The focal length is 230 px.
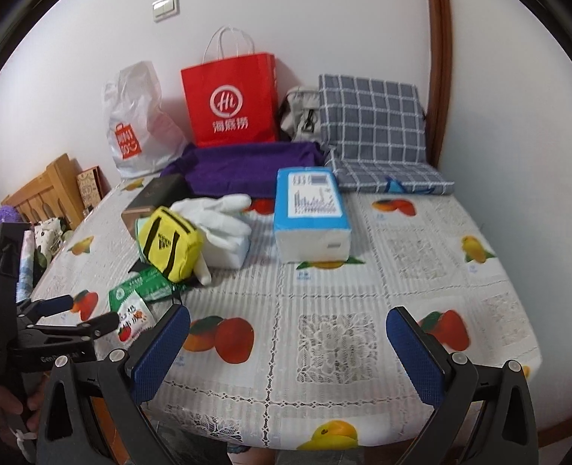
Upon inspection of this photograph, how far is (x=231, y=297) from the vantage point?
0.848 feet

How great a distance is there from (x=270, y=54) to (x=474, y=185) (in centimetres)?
62.6

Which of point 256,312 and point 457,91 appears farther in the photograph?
point 457,91

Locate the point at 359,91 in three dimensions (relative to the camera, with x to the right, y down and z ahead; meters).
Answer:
(0.168, -0.327, 0.446)

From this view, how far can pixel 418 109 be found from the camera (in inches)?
17.81

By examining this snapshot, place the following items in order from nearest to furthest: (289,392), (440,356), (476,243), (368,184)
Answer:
(440,356) < (289,392) < (476,243) < (368,184)

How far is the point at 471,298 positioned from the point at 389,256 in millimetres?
133

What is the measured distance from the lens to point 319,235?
26.3 cm

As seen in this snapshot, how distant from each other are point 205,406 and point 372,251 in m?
0.28

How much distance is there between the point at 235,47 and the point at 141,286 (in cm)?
64.3

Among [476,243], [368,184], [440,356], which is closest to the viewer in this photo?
[440,356]

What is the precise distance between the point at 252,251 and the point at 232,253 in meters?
0.05

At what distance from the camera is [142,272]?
0.27 m

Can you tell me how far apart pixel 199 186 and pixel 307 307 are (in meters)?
0.30

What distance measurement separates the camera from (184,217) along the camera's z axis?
28.2cm

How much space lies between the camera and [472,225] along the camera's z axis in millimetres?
330

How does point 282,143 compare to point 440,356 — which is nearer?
point 440,356

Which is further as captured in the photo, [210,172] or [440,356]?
[210,172]

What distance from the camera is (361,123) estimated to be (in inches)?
18.37

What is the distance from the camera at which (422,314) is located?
215mm

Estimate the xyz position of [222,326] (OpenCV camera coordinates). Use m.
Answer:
(-0.069, 0.101, 0.229)

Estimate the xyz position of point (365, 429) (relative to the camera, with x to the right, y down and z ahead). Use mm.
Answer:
(69, 169, 137)

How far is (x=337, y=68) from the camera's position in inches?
20.83
